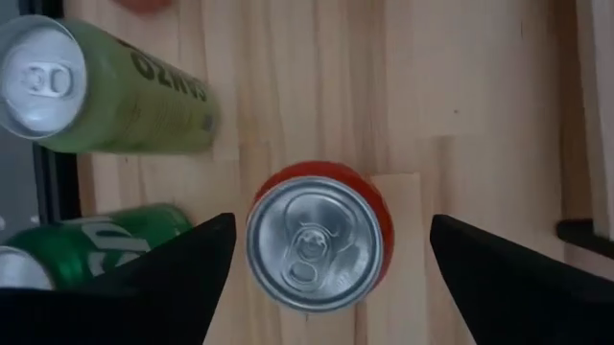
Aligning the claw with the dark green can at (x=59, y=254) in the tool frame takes 13 centimetres to the left and 3 centimetres down.
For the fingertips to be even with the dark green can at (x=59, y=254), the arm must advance 3 centimetres.
